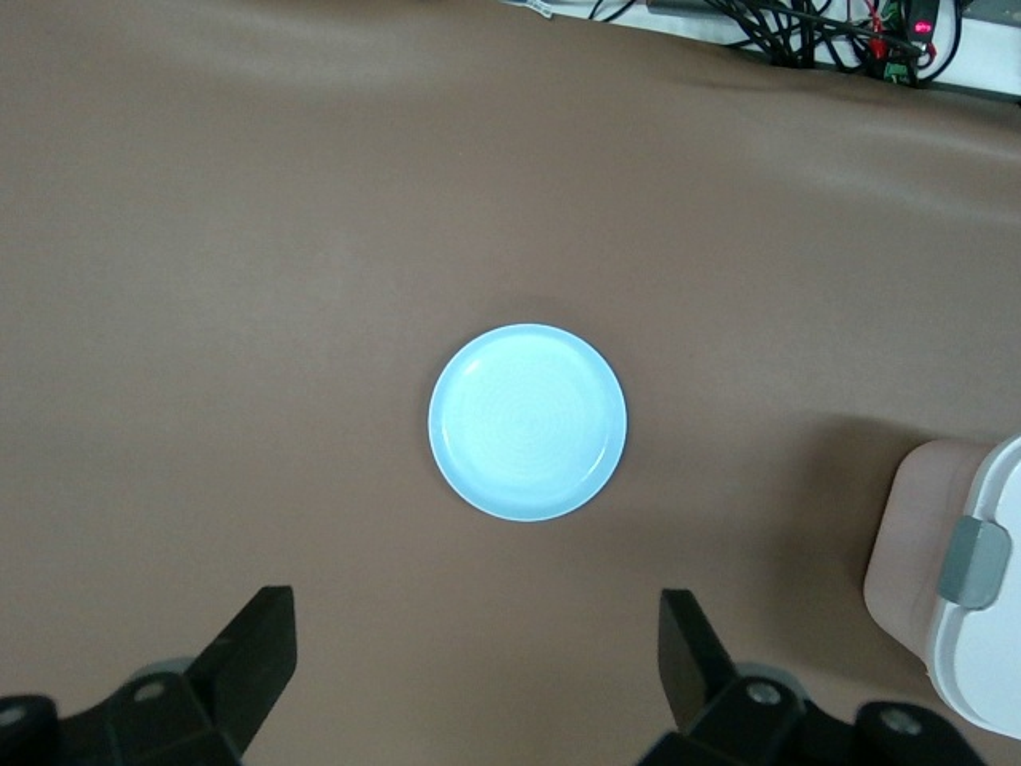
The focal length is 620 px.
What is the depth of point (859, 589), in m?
0.612
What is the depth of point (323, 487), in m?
0.597
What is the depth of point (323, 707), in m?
0.601
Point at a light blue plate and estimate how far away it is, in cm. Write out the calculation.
Pixel: (527, 407)
Endpoints: (429, 422), (626, 422)
Span in the image = 626 - 429 = 197 px
True span ≈ 18.6 cm
Depth = focal length × true span / span in the image = 620 × 18.6 / 197 = 58.5 cm
